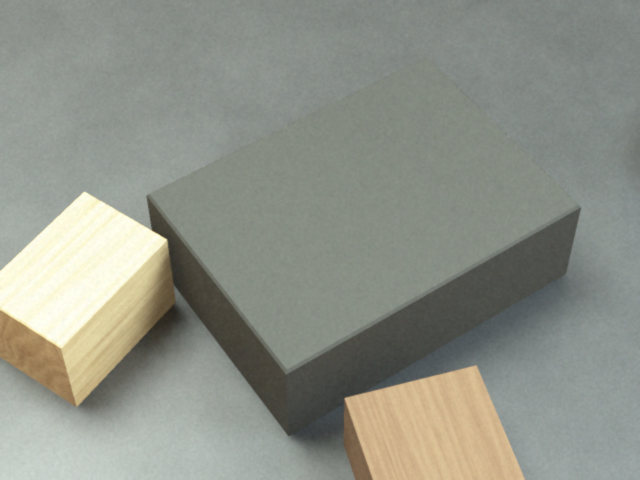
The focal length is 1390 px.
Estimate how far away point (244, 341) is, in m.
0.414
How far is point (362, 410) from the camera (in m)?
0.396
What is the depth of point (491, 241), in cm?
42.1
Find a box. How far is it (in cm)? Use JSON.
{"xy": [361, 239], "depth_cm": 42.2}
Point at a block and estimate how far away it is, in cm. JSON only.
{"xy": [82, 297], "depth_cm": 41.2}
